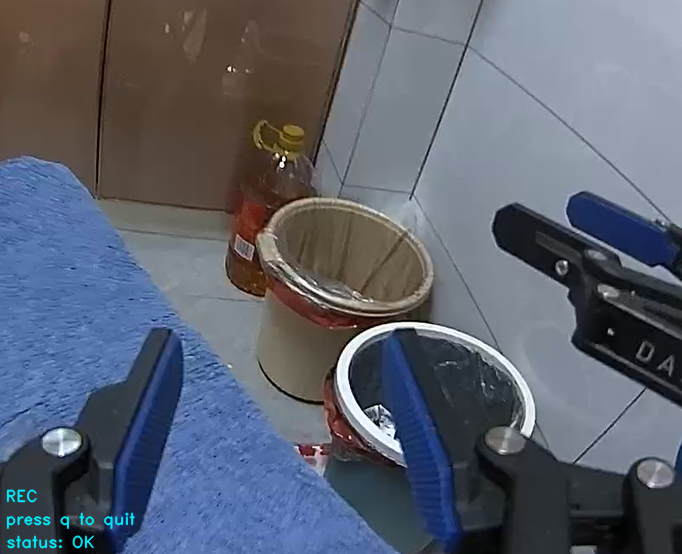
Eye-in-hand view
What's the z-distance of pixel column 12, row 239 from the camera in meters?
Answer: about 0.381 m
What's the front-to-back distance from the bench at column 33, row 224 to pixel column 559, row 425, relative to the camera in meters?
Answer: about 0.197 m
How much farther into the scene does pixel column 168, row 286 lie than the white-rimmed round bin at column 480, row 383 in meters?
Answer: about 0.355 m
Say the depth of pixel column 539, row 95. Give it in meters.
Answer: about 0.646 m
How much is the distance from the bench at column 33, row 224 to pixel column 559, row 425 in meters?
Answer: about 0.614 m
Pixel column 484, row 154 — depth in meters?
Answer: about 0.778 m
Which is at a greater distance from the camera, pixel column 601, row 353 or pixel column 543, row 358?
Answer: pixel column 543, row 358
